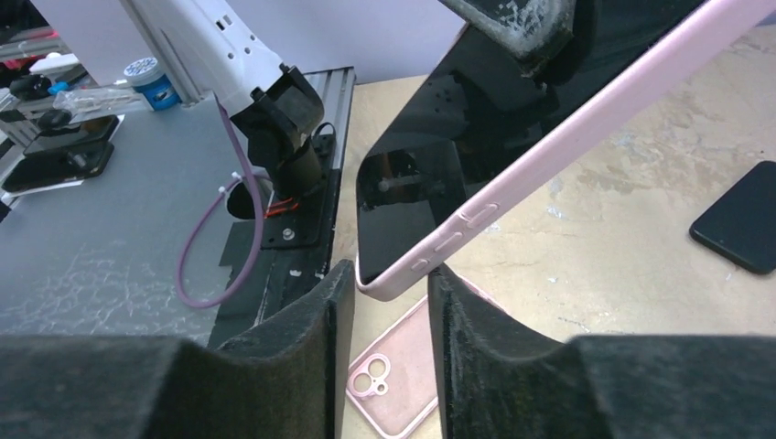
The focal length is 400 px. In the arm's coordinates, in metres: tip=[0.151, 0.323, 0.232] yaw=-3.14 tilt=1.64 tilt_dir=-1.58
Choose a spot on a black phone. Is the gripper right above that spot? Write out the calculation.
Black phone: at (740, 219)
Spot straight below the gripper: (391, 266)
Gap right in the picture ≈ 0.302 m
Gap up in the picture ≈ 0.170 m
Picture right, in the arm's axes = (cos(yaw), sin(yaw)) = (cos(-3.14), sin(-3.14)) = (-1.000, -0.002)
Picture up, in the arm's axes = (-sin(yaw), cos(yaw)) = (0.002, -1.000)
Move = gap right × picture right + gap up × picture up = 0.302 × (-1.000, -0.002) + 0.170 × (0.002, -1.000) = (-0.302, -0.171) m
Target = tip + move = (0.151, 0.323) + (-0.302, -0.171) = (-0.151, 0.152) m
Distance to move = √((-0.302)² + (-0.171)²) = 0.347 m
Lined up (within 0.02 m)? 0.347 ≥ 0.02, so no
